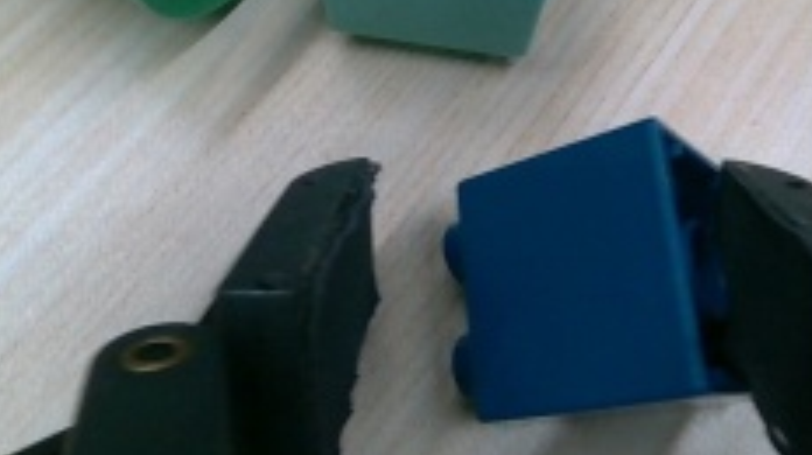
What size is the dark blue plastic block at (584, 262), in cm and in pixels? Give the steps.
Real size ≈ 3.1 cm
Endpoints: (575, 144), (597, 406)
Size in pixels = √((597 − 575)² + (406 − 144)²) = 263 px
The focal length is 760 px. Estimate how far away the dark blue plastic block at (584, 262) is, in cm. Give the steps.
Depth = focal length × real size / size in pixels = 760 × 3.1 / 263 = 9.0 cm
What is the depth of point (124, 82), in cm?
11.7
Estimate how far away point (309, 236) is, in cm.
7.6
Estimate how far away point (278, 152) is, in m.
0.116
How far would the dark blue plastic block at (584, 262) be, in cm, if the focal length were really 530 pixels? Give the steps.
Depth = focal length × real size / size in pixels = 530 × 3.1 / 263 = 6.2 cm
